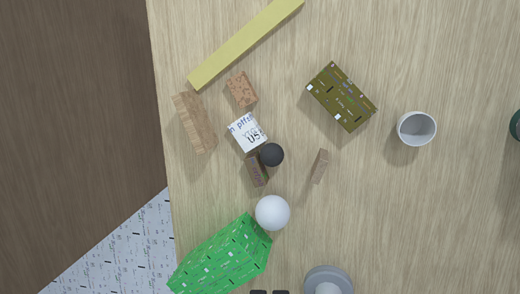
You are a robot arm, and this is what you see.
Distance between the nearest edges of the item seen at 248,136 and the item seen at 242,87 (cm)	1.0
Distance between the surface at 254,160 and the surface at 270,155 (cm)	3.4
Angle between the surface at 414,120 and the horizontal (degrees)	0
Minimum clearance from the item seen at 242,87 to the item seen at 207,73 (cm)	1.6
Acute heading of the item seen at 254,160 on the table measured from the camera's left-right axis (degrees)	69
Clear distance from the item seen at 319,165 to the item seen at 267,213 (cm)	6.5
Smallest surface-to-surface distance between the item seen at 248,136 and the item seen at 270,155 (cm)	0.4
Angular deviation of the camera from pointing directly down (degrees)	21
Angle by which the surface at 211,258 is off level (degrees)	0
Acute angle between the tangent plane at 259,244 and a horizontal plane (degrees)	90
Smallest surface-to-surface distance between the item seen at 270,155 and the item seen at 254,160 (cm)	0.5
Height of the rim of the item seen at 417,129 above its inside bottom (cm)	3.4
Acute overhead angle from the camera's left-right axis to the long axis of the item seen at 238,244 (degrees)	42
